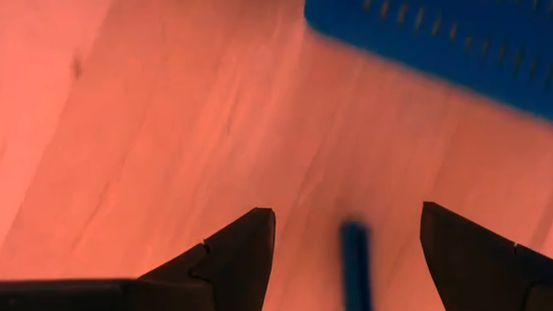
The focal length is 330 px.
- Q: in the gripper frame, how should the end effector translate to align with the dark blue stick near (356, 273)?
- 0.5 centimetres right, 3.0 centimetres down
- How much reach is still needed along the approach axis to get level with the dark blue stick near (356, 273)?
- 0.7 centimetres
